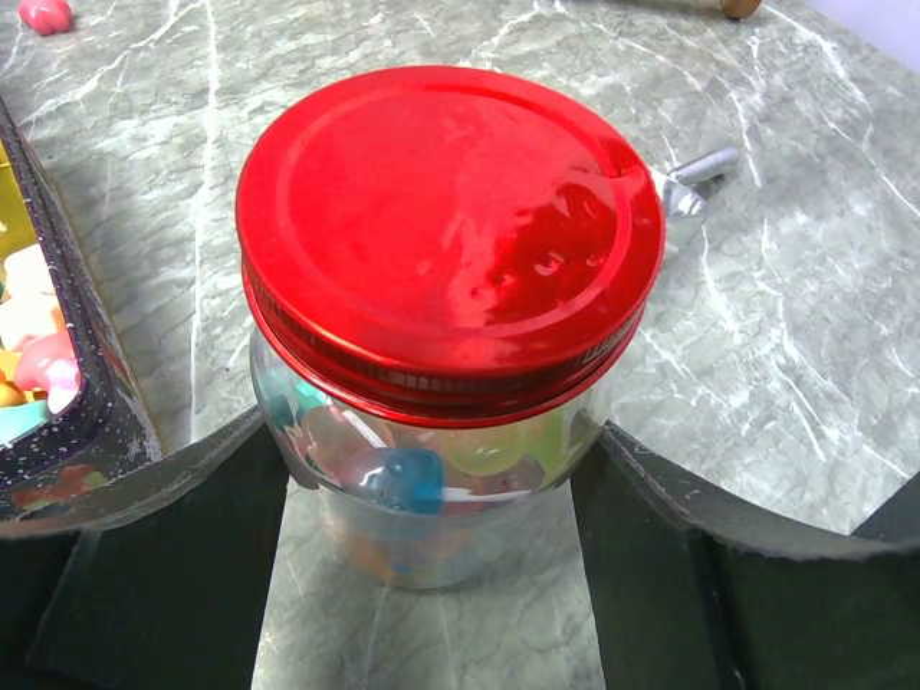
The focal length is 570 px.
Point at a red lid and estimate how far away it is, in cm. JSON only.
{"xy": [452, 230], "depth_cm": 7.8}
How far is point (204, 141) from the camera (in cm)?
26.8
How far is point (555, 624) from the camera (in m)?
0.17
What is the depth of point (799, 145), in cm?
31.2
